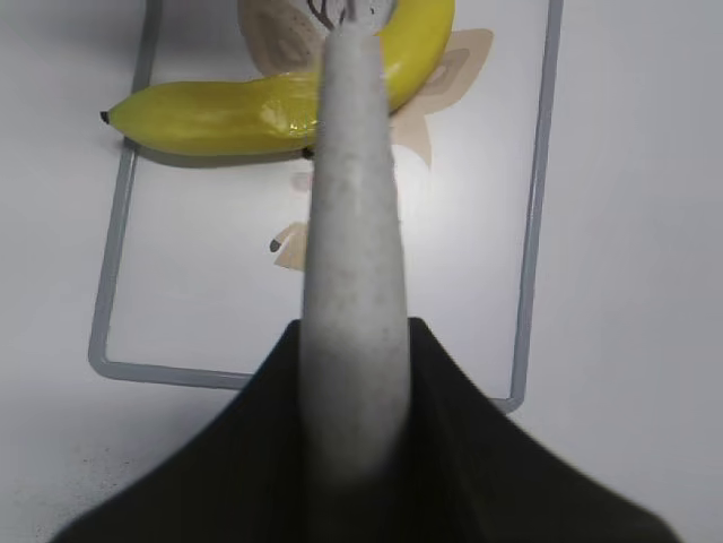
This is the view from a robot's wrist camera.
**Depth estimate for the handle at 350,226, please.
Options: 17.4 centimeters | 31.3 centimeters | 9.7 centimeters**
9.7 centimeters

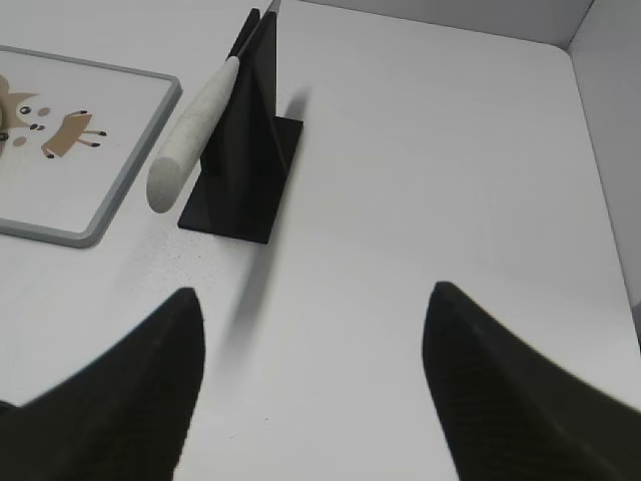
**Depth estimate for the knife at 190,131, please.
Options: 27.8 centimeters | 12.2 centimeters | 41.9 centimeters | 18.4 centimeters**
27.8 centimeters

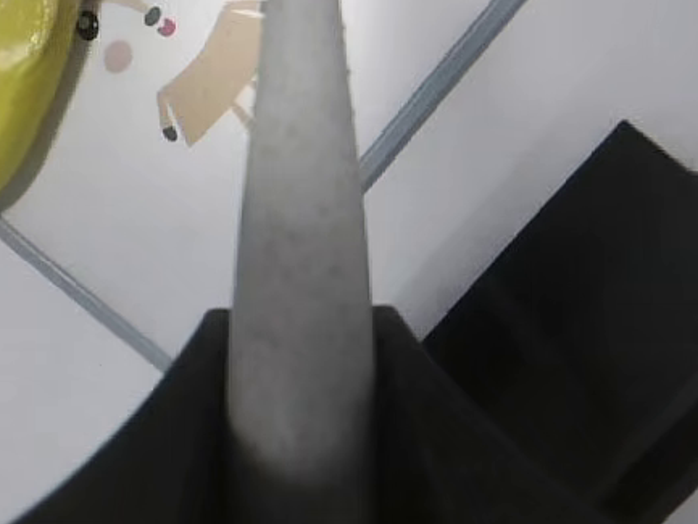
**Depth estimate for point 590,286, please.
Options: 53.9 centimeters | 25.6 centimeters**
25.6 centimeters

